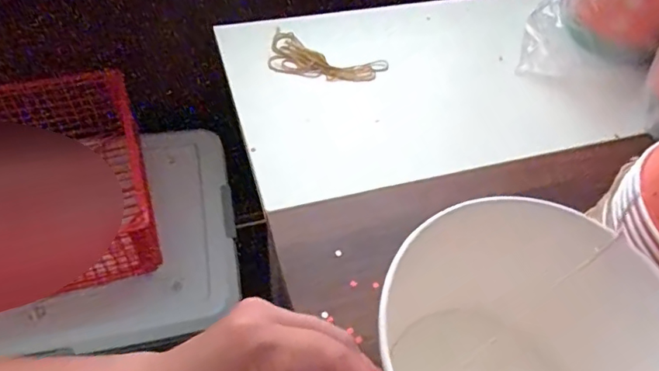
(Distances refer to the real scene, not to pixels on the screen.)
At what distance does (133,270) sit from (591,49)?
76.6 cm

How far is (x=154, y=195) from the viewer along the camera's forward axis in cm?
111.1

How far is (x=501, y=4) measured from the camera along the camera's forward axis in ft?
2.208

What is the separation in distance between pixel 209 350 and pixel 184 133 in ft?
2.884

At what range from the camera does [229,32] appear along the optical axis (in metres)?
0.627

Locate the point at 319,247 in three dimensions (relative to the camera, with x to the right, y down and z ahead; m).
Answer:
(-0.009, 0.053, 0.441)

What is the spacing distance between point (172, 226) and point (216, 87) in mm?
397

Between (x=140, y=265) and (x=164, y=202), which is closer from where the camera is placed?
(x=140, y=265)

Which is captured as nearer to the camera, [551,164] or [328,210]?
[328,210]

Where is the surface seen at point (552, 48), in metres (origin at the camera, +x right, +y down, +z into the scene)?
(0.274, -0.169, 0.623)

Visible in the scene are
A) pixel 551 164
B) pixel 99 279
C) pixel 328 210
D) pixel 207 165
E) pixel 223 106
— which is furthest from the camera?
pixel 207 165

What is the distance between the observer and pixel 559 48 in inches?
24.46

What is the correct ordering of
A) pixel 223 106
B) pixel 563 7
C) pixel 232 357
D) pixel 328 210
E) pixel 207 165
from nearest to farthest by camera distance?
pixel 232 357
pixel 328 210
pixel 563 7
pixel 223 106
pixel 207 165

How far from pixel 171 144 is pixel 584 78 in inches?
30.32

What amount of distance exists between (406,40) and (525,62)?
0.482 ft

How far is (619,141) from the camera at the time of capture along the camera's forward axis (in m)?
0.545

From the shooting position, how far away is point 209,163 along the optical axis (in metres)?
1.089

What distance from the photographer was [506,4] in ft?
2.202

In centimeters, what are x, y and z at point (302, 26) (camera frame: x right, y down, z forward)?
(-3.4, -20.0, 64.6)

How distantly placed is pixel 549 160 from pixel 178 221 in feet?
2.791

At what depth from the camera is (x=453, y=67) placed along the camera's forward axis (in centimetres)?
61.8

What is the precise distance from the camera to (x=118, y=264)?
85.4 cm
